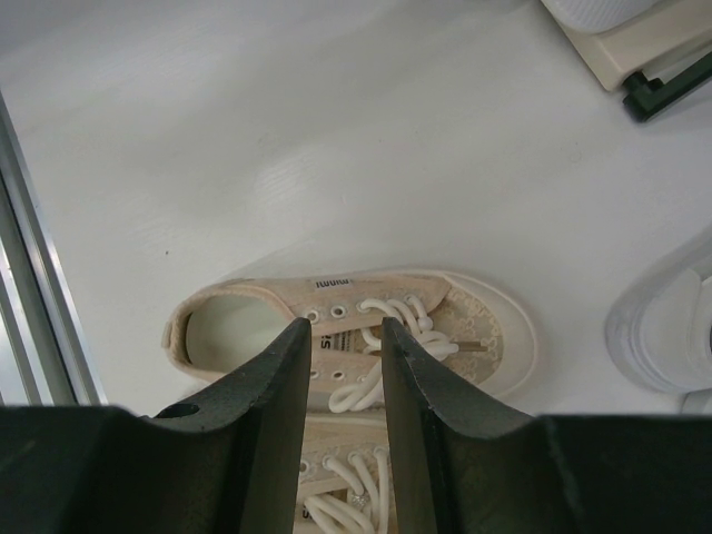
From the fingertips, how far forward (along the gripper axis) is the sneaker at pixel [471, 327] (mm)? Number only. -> 68
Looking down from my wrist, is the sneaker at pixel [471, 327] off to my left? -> No.
